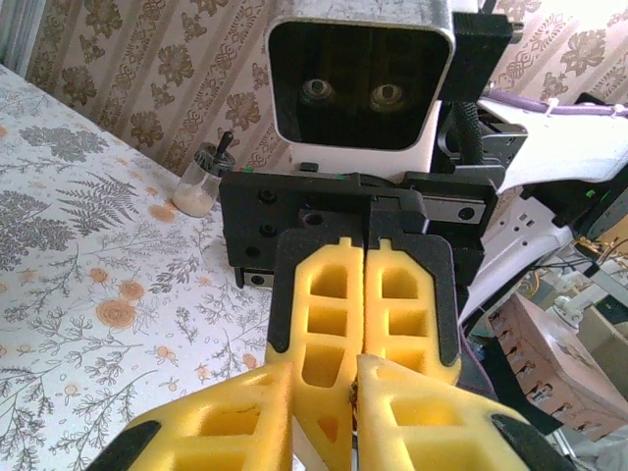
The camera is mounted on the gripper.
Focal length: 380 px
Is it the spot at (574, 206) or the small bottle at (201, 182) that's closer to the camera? The spot at (574, 206)
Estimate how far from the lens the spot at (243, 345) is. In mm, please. ~482 millimeters
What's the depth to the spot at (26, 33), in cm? ~66.7 centimeters
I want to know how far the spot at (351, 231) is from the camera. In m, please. ~0.123 meters
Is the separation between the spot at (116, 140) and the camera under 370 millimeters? No
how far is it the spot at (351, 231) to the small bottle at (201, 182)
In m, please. ~0.527 meters
